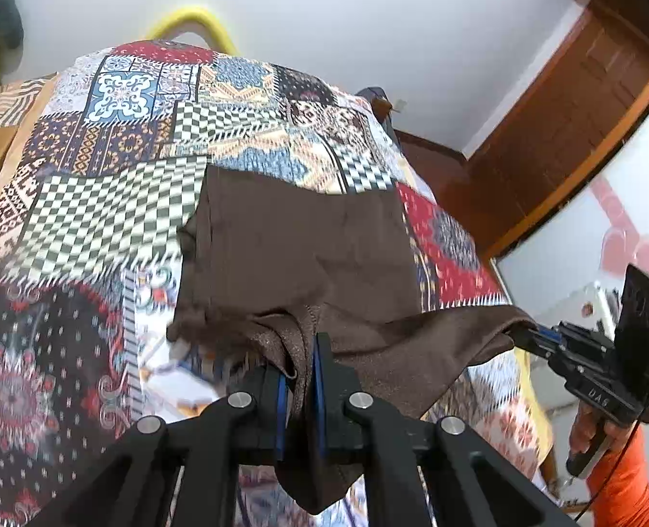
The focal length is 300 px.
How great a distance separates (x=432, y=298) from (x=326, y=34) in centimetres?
139.4

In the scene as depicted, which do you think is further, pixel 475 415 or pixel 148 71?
pixel 148 71

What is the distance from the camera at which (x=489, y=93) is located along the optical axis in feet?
5.49

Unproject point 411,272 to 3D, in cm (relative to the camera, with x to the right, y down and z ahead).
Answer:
(10.2, 1.1, 33.7)

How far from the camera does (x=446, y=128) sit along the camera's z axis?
1942mm

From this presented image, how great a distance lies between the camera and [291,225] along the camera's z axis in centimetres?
31.2

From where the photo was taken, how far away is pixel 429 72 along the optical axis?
1.46 m

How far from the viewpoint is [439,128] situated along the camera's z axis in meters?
1.93

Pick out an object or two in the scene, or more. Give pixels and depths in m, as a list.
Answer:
- patchwork bedspread (107, 218): 0.280 m
- dark brown garment (305, 247): 0.302 m

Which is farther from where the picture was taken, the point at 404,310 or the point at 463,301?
the point at 463,301

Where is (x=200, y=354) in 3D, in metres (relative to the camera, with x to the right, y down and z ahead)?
(-0.097, 0.073, 0.213)

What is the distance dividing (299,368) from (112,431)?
0.600 ft

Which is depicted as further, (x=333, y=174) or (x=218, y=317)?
(x=333, y=174)

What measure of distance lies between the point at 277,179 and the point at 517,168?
2.16 metres

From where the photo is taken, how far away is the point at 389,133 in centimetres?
141.8

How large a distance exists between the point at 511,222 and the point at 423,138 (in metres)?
0.90

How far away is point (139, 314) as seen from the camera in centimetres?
21.7

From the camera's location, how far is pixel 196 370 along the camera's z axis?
207 mm
